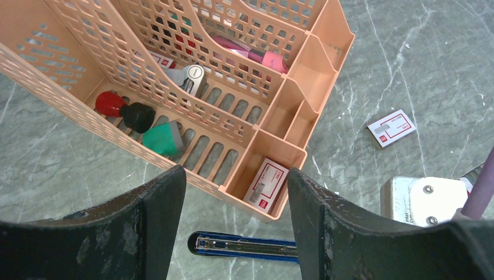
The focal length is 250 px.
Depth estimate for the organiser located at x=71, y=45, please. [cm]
31.0 centimeters

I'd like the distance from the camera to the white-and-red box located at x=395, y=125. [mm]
386 millimeters

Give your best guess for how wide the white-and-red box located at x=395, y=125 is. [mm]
39 millimeters

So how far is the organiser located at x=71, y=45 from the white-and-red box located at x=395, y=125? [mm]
464 millimeters

